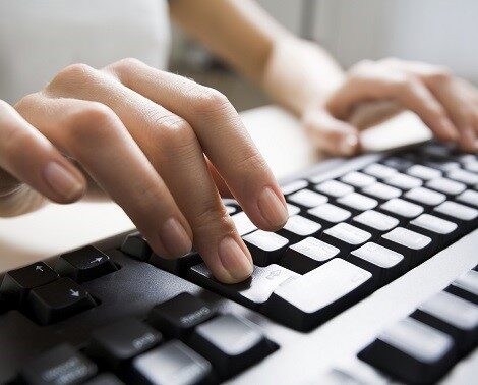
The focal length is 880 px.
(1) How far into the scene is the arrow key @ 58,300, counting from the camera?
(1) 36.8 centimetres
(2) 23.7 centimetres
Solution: 2
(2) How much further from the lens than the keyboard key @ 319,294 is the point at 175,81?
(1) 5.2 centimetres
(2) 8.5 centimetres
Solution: 1
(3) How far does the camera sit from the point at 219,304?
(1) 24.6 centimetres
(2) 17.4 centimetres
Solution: 1
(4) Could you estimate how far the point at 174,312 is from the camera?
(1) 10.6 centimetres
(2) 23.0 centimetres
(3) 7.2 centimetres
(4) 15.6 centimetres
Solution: 2
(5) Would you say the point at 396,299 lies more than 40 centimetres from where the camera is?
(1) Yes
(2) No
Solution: 2
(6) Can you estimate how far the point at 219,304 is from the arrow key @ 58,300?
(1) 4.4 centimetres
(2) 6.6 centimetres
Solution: 1
